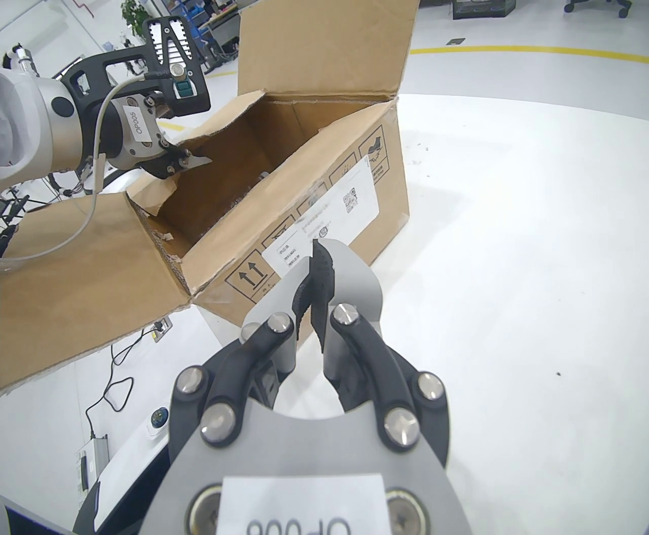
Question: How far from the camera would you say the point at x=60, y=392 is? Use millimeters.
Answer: 1273 millimeters

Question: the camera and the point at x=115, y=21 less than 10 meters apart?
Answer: yep

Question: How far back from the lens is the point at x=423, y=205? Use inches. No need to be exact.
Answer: 13 inches

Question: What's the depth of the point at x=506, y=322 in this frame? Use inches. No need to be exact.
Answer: 9 inches

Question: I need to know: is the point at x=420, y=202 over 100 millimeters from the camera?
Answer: yep

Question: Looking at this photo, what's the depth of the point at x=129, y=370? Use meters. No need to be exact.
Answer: 1.17 meters

